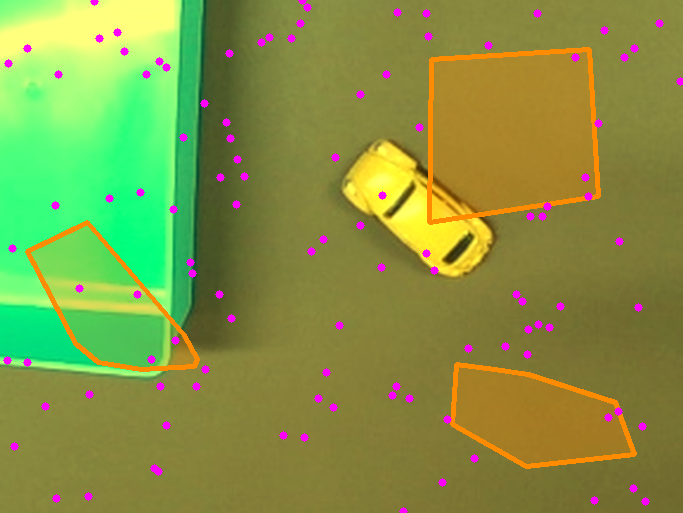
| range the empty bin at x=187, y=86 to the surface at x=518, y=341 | 282 millimeters |
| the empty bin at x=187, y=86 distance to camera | 566 millimeters |
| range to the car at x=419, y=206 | 593 millimeters |
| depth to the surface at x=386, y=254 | 633 millimeters |
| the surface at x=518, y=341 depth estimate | 638 millimeters |
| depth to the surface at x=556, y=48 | 598 millimeters |
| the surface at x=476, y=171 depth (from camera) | 618 millimeters |
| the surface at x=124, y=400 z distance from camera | 663 millimeters |
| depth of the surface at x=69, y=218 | 641 millimeters |
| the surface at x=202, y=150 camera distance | 627 millimeters |
